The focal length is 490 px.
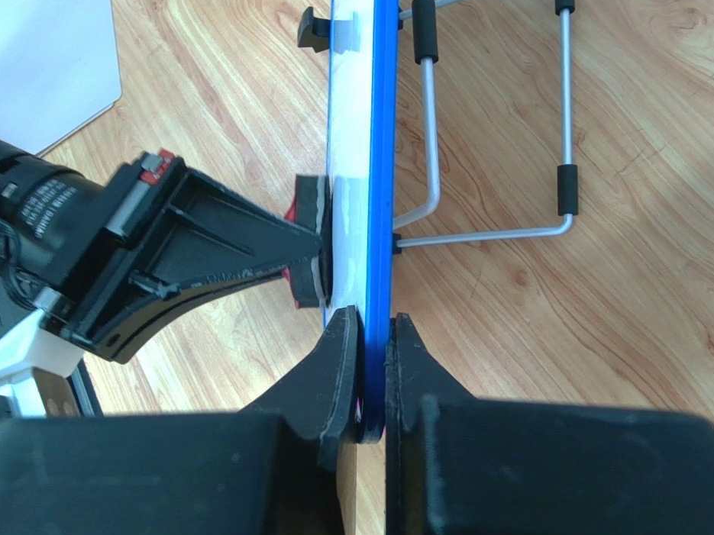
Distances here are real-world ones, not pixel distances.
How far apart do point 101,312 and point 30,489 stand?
21.9cm

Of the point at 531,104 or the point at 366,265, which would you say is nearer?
the point at 366,265

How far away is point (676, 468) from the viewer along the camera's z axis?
31 millimetres

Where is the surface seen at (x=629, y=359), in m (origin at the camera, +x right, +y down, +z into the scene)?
(0.140, 0.047, 0.247)

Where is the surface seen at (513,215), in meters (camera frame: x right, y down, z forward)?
(0.092, -0.030, 0.285)

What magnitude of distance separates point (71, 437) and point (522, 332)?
26.8 cm

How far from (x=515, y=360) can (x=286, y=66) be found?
27.9cm

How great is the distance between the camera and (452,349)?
0.969 feet

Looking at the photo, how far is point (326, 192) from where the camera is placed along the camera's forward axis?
0.908 feet

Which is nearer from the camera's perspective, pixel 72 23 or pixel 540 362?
pixel 540 362

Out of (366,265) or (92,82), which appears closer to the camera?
(366,265)

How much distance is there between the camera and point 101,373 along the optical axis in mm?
468

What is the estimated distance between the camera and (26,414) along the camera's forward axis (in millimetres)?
221

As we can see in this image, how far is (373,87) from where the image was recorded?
0.372ft

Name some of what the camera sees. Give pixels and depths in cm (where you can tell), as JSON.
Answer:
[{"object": "counter", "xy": [693, 282], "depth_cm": 23.6}, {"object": "wire stand", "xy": [568, 189]}]

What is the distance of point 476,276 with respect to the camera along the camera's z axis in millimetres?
293

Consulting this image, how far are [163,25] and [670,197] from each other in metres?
0.458

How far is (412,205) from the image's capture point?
0.317 m
